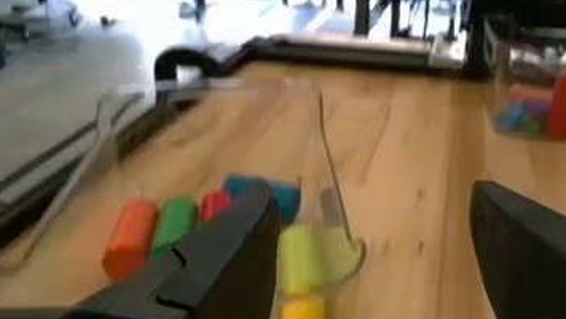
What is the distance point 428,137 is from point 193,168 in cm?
25.6

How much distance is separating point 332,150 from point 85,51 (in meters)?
3.822

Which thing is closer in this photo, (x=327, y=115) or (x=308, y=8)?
(x=327, y=115)

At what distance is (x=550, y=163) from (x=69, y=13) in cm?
464.8

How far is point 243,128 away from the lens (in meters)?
0.606

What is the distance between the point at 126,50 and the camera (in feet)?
13.058

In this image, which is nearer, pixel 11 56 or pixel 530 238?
pixel 530 238

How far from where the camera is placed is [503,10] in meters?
0.653

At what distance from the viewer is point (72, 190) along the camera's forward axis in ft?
1.569

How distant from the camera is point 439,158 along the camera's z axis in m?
0.526

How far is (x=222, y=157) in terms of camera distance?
21.56 inches

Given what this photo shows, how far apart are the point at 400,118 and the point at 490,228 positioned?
535 mm

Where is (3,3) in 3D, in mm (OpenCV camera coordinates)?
(-2396, -1347, 4545)

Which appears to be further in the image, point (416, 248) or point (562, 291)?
point (416, 248)

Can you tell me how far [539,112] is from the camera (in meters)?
0.540

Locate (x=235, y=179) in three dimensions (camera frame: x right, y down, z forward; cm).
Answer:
(-3.9, 1.6, 44.1)

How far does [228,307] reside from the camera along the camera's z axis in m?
0.072

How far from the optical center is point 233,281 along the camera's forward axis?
0.073 meters

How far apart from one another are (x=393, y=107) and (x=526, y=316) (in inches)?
22.82

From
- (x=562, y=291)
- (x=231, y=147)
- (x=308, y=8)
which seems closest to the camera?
(x=562, y=291)

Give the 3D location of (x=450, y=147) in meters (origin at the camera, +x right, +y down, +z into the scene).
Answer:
(0.182, -0.013, 0.547)

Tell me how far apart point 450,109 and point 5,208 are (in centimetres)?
49.1

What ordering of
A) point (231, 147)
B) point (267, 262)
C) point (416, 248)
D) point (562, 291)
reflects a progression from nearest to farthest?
point (562, 291), point (267, 262), point (416, 248), point (231, 147)
